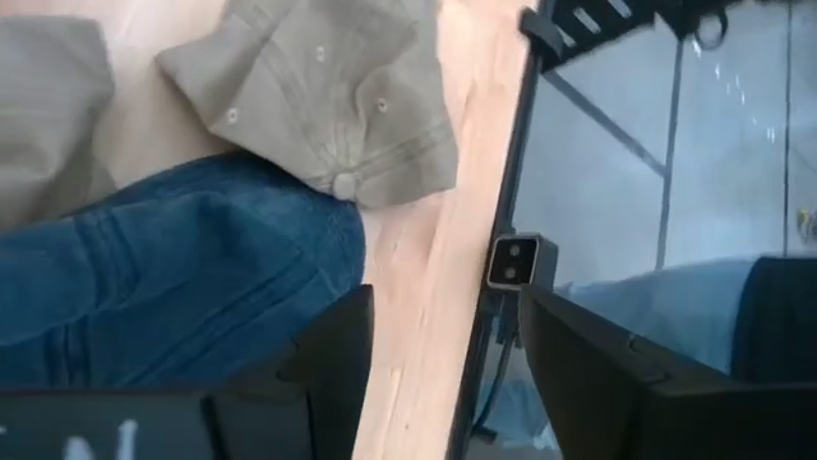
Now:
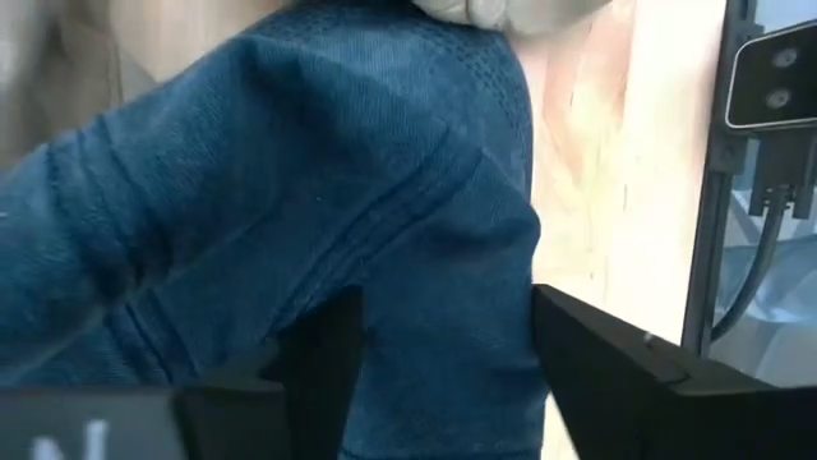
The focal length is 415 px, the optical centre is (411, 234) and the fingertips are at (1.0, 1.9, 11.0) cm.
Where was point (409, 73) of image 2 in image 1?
[286, 218]
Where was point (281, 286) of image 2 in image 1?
[171, 336]
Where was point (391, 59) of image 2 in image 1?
[278, 208]
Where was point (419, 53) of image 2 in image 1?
[296, 207]
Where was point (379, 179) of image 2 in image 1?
[257, 274]
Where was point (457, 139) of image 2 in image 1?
[307, 260]
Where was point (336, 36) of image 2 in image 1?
[248, 186]
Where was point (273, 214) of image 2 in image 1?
[186, 283]
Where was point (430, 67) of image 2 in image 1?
[300, 216]
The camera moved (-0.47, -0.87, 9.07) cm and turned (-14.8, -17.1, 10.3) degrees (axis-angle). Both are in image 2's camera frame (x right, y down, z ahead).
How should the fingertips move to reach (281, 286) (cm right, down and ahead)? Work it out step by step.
In image 1: (171, 336)
Lens distortion: small
Corrected for the turn = (171, 336) rotated by (14.8, 17.1, -10.3) degrees = (330, 247)
Disparity in x = 330 − 281 = 49 px
Pixels from centre = 330 − 411 = -81 px
Depth = (focal length × move right − pixels from centre × move ahead) ÷ disparity = (415 × (-0.47) − (-81) × 9.07) ÷ 49 = (-195.05 − (-734.67)) ÷ 49 = 539.62 ÷ 49 = 11.0 cm
Right of the camera = (x − centre x) × depth ÷ focal length = (281 − 411) × 11.0 ÷ 415 = -3.4 cm
Down from the camera = (y − centre y) × depth ÷ focal length = (286 − 234) × 11.0 ÷ 415 = 1.4 cm
Offset = (right, down, depth) − fingertips = (-3.4, 1.4, 11.0) − (1.0, 1.9, 11.0) = (-4.4, -0.5, 0.0) cm
If I closed now, would that point be between the fingertips? maybe
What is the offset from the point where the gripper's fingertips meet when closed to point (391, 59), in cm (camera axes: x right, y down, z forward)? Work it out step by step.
In image 1: (278, 208)
Lens distortion: small
Corrected for the turn = (278, 208) rotated by (14.8, 17.1, -10.3) degrees = (391, 114)
Disparity in y = 114 − 59 = 55 px
Pixels from centre = 114 − 234 = -120 px
Depth = (focal length × move down − pixels from centre × move ahead) ÷ disparity = (415 × (-0.87) − (-120) × 9.07) ÷ 55 = (-361.05 − (-1088.4)) ÷ 55 = 727.35 ÷ 55 = 13.2 cm
Right of the camera = (x − centre x) × depth ÷ focal length = (391 − 411) × 13.2 ÷ 415 = -0.6 cm
Down from the camera = (y − centre y) × depth ÷ focal length = (59 − 234) × 13.2 ÷ 415 = -5.6 cm
Offset = (right, down, depth) − fingertips = (-0.6, -5.6, 13.2) − (1.0, 1.9, 11.0) = (-1.6, -7.5, 2.2) cm
If I closed now, would that point be between the fingertips? no
